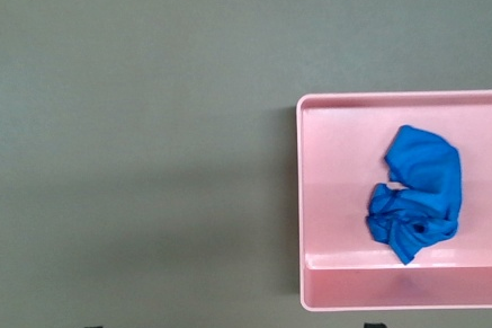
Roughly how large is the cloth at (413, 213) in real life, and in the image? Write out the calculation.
Real size ≈ 16.1 cm
Edges: (399, 257), (439, 137)
Size in pixels = √((439 − 399)² + (257 − 137)²) = 126 px
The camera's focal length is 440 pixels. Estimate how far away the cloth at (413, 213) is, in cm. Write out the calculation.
Depth = focal length × real size ÷ size in pixels = 440 × 16.1 ÷ 126 = 56.2 cm
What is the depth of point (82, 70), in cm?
55.9
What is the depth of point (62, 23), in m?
0.551
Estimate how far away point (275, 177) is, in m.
0.571
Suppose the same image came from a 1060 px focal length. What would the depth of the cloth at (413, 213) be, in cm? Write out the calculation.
Depth = focal length × real size ÷ size in pixels = 1060 × 16.1 ÷ 126 = 135.4 cm
